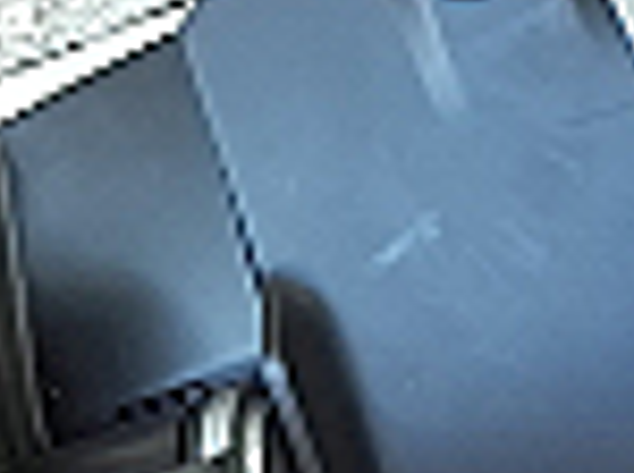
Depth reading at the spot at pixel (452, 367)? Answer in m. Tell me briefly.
Maybe 0.397 m.
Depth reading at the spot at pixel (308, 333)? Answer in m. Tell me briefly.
Maybe 0.418 m.
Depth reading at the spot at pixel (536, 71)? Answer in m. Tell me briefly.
Maybe 0.408 m.
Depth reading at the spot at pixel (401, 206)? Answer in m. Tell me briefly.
Maybe 0.419 m.
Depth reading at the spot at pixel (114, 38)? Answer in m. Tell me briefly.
Maybe 0.768 m.
